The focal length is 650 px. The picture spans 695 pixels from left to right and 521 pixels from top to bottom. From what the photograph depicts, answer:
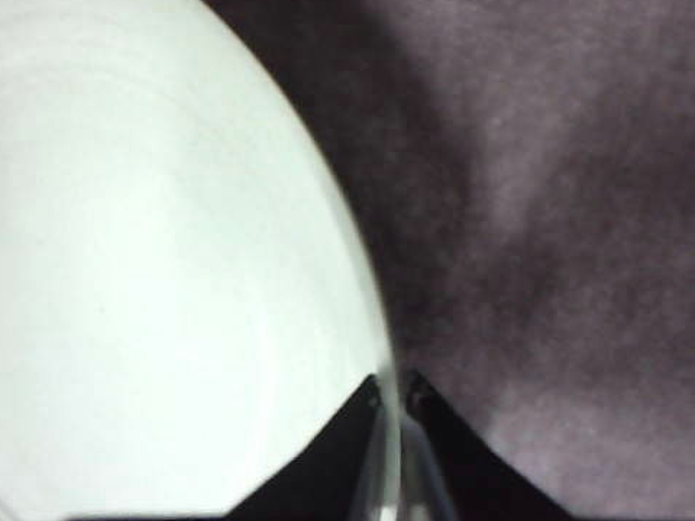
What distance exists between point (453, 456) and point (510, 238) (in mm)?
49

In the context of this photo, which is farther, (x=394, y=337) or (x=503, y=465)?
(x=394, y=337)

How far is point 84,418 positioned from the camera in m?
0.183

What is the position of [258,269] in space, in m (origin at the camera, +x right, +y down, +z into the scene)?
(-0.020, 0.002, 0.151)

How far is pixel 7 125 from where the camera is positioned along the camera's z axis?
17.2 cm

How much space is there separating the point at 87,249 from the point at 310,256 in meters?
0.063

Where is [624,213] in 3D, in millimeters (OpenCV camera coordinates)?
(51, -9, 116)

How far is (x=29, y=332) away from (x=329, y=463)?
124 mm

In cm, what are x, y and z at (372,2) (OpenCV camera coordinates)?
(0.5, -5.1, 12.9)

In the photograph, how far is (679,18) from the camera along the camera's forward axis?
10.6 cm

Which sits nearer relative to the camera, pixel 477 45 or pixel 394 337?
pixel 477 45

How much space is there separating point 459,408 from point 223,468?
0.213 feet

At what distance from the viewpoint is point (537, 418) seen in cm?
13.1

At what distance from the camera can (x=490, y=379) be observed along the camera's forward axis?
5.26 inches

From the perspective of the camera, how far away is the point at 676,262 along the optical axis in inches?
4.48

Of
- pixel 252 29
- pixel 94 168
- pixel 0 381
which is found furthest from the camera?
pixel 0 381

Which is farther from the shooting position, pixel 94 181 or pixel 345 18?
pixel 94 181

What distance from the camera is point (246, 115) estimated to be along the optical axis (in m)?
0.143

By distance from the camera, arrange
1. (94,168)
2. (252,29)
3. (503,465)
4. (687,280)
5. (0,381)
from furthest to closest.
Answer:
(0,381) → (94,168) → (252,29) → (687,280) → (503,465)

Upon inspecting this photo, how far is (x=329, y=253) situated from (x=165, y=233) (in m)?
0.043

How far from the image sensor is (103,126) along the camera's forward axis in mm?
160

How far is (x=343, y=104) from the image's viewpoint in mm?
136

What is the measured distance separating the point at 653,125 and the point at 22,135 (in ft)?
0.483
